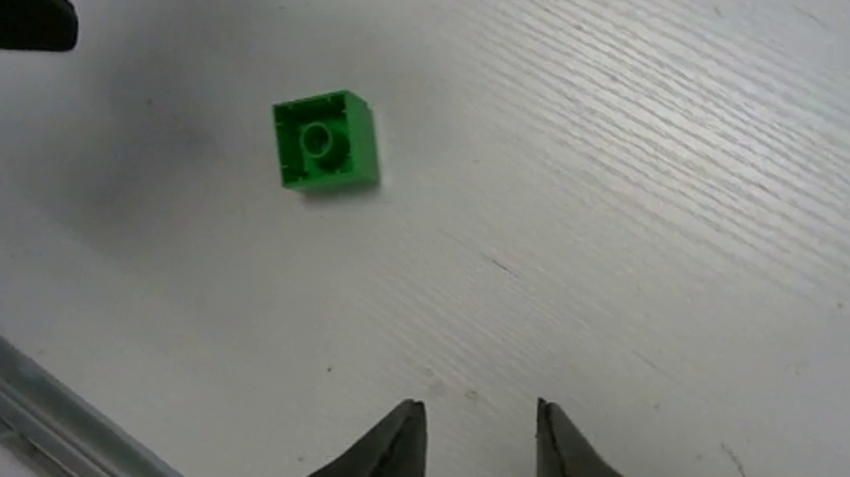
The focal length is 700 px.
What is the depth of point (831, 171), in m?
0.241
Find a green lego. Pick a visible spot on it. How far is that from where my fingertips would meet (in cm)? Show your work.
Where the fingertips would meet: pixel (479, 417), depth ≈ 14.9 cm
Green lego: pixel (324, 134), depth ≈ 26.7 cm
Ahead = object depth - fingertip depth = 26.7 - 14.9 = 11.8 cm
Right of the fingertips ≈ -6.5 cm
Down from the fingertips ≈ -9.6 cm
Straight-line distance = √(ahead² + right² + down²) = √(11.8² + (-6.5)² + (-9.6)²) = 16.5 cm
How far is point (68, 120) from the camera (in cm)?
30.9
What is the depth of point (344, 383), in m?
0.288
